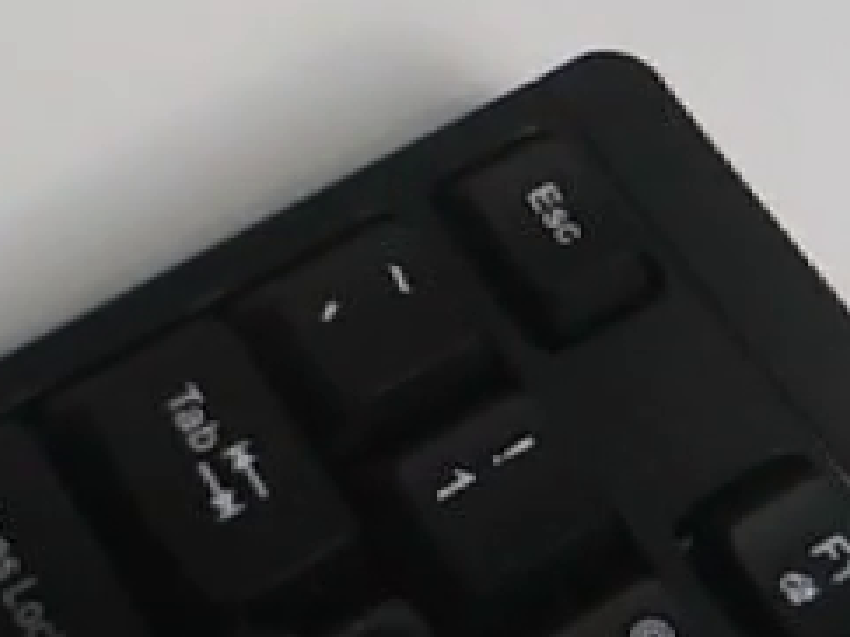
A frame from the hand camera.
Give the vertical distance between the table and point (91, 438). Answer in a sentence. Its height is 2 centimetres.
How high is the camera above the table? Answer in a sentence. It's 15 centimetres up.
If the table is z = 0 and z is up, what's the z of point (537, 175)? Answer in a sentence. It's 2 centimetres up.
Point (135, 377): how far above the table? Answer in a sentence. Its height is 2 centimetres.
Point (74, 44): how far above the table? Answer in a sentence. It's 0 centimetres up.
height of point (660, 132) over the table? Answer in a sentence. It's 2 centimetres up.
